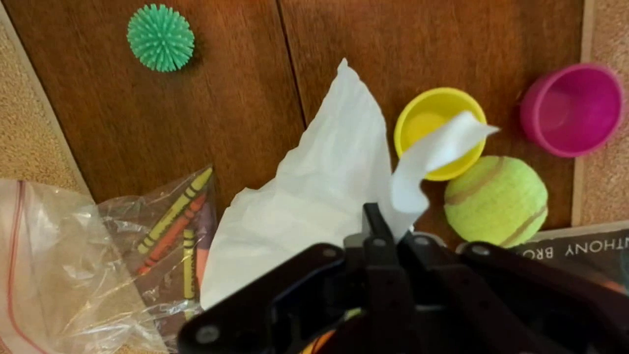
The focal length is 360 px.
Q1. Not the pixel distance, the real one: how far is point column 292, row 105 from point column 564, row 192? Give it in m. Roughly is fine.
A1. about 0.22 metres

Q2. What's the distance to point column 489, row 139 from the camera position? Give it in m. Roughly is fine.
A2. about 0.26 metres

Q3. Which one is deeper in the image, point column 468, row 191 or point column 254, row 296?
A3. point column 468, row 191

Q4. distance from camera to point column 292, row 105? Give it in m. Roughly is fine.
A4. about 0.26 metres

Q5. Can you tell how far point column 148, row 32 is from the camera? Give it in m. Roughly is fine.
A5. about 0.23 metres

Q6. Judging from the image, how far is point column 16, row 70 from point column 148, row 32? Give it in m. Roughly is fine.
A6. about 0.10 metres

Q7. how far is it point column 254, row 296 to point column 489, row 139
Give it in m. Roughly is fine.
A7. about 0.23 metres

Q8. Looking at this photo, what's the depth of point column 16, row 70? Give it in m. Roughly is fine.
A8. about 0.25 metres

